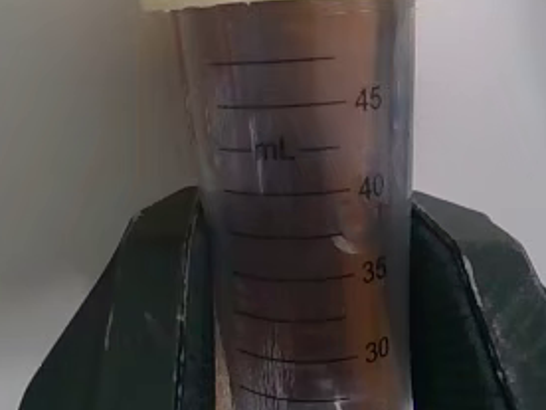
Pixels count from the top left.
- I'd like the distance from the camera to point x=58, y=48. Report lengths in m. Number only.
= 0.093
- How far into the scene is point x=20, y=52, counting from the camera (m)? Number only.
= 0.092
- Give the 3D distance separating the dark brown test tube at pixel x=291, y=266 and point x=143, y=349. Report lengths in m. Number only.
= 0.022
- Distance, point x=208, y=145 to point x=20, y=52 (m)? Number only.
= 0.027
